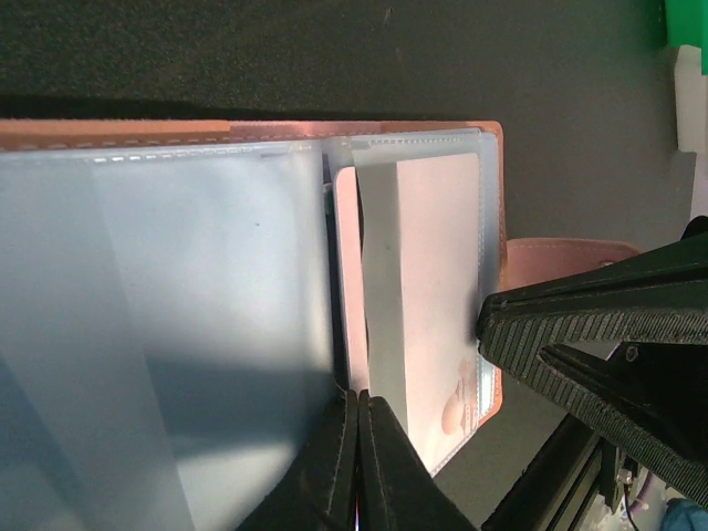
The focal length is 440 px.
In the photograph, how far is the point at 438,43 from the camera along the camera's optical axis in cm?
11.7

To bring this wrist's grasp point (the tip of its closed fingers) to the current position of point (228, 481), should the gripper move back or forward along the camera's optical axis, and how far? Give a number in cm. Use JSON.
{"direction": "back", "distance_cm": 2.0}

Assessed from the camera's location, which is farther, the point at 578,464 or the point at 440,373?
the point at 578,464

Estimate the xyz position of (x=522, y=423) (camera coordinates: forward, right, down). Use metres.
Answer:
(0.194, 0.075, 0.069)

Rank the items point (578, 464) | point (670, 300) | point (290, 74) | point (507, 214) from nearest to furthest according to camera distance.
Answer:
point (290, 74) < point (670, 300) < point (507, 214) < point (578, 464)

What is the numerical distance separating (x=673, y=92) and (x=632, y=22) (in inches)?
5.79

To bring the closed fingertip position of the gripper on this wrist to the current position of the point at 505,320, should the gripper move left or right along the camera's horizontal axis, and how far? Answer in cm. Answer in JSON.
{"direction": "right", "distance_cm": 4.0}

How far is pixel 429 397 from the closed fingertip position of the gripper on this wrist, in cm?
2.9

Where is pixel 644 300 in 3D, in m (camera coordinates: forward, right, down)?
(0.107, 0.072, 0.008)

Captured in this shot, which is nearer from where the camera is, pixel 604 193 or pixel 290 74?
pixel 290 74

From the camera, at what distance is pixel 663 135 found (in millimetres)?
344

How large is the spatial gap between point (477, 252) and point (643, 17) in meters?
0.25

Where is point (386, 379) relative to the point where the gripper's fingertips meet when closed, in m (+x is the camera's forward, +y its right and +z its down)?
(0.006, 0.007, -0.007)

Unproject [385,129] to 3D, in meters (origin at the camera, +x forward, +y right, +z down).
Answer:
(0.103, 0.007, -0.033)

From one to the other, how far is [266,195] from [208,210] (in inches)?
0.43

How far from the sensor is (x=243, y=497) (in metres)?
0.08

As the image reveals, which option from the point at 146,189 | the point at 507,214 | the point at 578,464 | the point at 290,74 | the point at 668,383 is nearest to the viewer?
the point at 146,189

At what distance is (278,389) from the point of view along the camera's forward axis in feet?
0.27

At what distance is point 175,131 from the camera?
0.07 meters

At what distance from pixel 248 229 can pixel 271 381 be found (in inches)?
1.11

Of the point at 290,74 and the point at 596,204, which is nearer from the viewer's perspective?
the point at 290,74

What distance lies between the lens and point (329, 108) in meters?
0.09

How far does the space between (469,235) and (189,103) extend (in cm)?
8.0

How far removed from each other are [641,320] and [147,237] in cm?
10.9

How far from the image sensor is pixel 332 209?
0.09 m

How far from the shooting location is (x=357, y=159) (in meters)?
0.09

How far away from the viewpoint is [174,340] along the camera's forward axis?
66mm
